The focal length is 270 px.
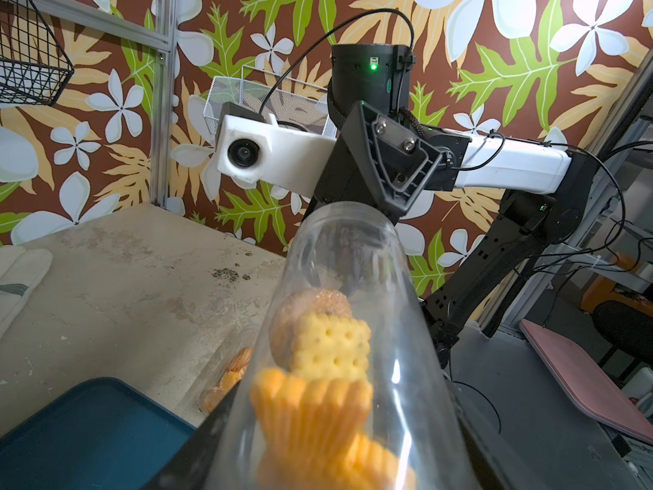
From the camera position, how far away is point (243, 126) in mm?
181

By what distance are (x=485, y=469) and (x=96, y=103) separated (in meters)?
0.824

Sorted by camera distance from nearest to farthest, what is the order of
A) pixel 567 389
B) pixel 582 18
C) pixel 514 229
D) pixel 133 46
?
pixel 514 229 < pixel 582 18 < pixel 567 389 < pixel 133 46

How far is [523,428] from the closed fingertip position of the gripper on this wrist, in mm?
628

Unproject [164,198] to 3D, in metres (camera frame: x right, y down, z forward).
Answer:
(-0.490, -0.132, 0.868)

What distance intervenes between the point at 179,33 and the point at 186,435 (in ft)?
2.669

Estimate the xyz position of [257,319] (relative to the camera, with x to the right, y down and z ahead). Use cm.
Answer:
(-13.5, 13.9, 55.8)

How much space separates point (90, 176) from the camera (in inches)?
25.72

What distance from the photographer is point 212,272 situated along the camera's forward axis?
635 mm

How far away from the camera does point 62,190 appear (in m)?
0.605

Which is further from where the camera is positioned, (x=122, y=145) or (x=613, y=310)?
(x=613, y=310)

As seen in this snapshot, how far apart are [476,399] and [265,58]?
0.856m

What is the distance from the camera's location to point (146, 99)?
0.723 m

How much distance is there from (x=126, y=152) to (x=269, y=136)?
719mm

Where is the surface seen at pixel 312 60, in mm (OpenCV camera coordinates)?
(-31, -405, 642)

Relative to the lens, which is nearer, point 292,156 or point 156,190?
point 292,156

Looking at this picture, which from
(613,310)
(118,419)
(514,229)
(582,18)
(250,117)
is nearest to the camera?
(250,117)

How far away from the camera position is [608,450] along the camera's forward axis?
524 mm

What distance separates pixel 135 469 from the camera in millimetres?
317

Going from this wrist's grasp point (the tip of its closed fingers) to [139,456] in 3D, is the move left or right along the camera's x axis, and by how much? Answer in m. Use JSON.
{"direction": "left", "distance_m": 0.217}

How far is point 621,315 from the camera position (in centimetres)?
95.5

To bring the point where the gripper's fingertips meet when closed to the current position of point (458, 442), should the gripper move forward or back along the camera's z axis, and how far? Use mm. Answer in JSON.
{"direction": "back", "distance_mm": 36}

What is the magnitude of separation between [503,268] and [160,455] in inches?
20.49

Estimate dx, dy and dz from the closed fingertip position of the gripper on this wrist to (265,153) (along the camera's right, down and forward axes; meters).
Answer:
(-0.049, -0.109, 0.099)

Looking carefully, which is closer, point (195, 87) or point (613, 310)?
point (195, 87)

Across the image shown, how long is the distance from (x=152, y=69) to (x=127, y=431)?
29.06 inches

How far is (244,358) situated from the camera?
42.4 cm
